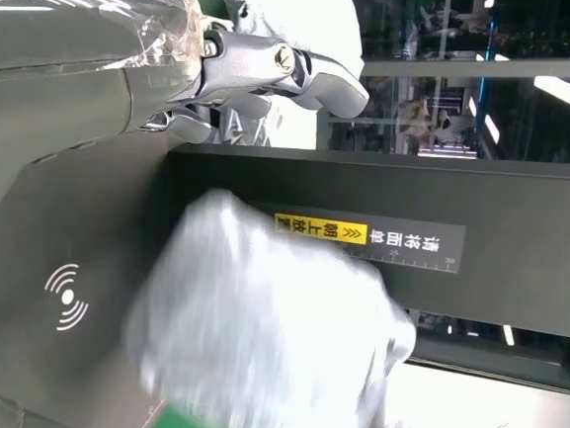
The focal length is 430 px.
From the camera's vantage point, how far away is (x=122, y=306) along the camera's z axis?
367 mm

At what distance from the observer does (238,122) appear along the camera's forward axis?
479 millimetres

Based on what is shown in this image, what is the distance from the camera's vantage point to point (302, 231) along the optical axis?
1.311 ft

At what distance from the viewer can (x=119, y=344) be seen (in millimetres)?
366

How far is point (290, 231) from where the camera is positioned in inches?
15.86
